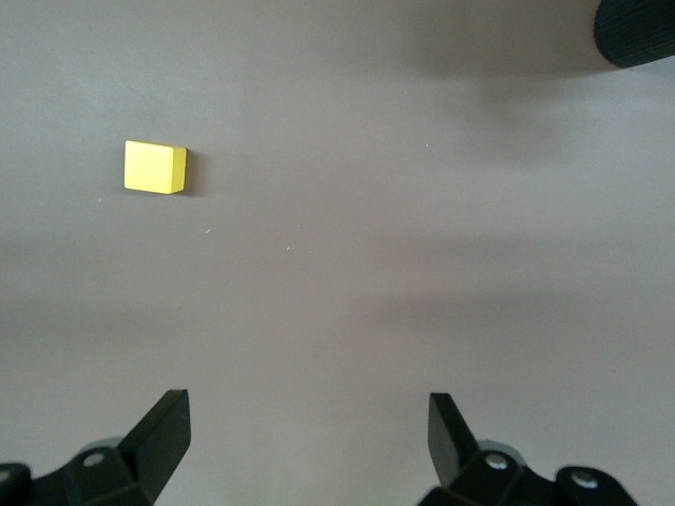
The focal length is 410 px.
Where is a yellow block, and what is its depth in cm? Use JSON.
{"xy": [153, 166], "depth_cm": 42.4}
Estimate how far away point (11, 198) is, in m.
0.474
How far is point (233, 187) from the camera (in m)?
0.485
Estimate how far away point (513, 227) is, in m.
0.516
